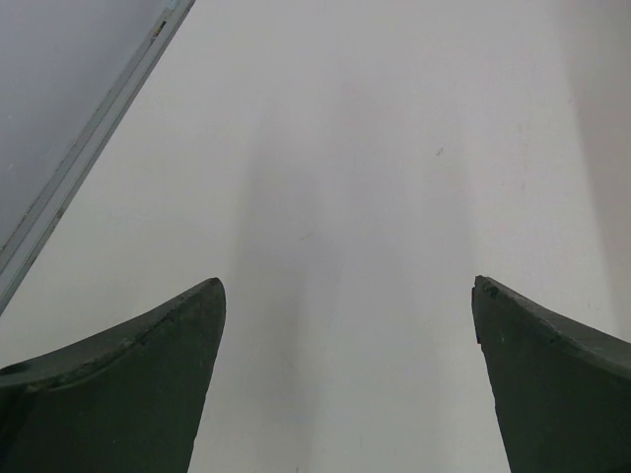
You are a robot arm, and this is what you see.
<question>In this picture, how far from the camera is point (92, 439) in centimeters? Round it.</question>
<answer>7</answer>
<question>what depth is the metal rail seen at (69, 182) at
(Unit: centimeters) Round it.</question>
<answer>33</answer>
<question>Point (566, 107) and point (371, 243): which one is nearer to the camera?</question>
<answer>point (371, 243)</answer>
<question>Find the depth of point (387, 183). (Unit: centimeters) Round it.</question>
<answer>29</answer>
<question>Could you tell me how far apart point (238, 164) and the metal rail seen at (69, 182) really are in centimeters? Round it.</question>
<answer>13</answer>
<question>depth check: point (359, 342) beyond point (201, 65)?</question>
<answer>No.</answer>
